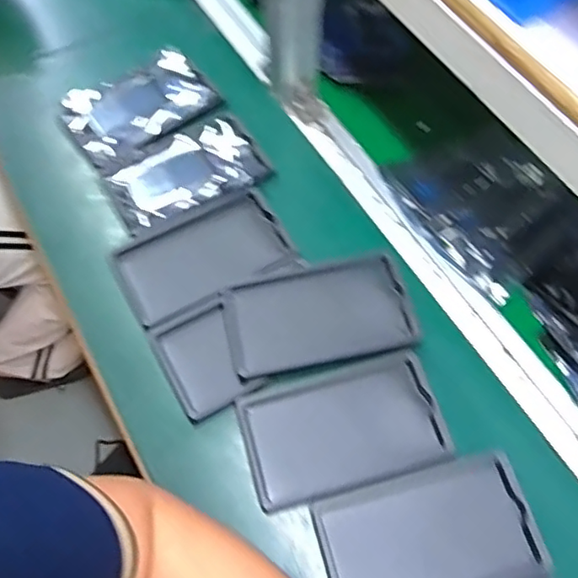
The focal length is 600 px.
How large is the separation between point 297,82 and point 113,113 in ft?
0.666

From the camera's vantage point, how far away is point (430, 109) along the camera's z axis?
0.649 m

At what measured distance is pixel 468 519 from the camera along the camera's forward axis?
457 millimetres

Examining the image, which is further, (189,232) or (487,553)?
(189,232)

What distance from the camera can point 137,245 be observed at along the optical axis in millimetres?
569

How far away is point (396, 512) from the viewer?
462mm

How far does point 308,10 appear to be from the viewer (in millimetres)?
565

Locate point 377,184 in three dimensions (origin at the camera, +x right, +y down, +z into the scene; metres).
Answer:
(0.090, -0.108, 0.614)

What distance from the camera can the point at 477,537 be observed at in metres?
0.452

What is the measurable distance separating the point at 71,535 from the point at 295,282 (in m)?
0.288

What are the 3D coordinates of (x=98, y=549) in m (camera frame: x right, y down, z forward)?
(-0.103, 0.141, 0.323)

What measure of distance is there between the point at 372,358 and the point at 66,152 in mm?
393

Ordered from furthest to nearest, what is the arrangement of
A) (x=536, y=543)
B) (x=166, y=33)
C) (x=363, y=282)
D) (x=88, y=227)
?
1. (x=166, y=33)
2. (x=88, y=227)
3. (x=363, y=282)
4. (x=536, y=543)

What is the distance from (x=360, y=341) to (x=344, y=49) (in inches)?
13.57

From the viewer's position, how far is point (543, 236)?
551 mm

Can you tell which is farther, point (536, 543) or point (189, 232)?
point (189, 232)

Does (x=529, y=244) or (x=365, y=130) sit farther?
(x=365, y=130)

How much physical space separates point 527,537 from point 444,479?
0.072m

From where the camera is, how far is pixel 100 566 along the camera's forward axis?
0.321 metres

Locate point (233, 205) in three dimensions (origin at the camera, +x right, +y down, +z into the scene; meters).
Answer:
(-0.054, -0.082, 0.585)

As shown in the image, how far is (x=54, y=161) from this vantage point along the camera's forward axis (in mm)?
645

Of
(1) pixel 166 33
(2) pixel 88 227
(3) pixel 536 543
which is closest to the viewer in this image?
(3) pixel 536 543

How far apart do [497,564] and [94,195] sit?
49.9cm
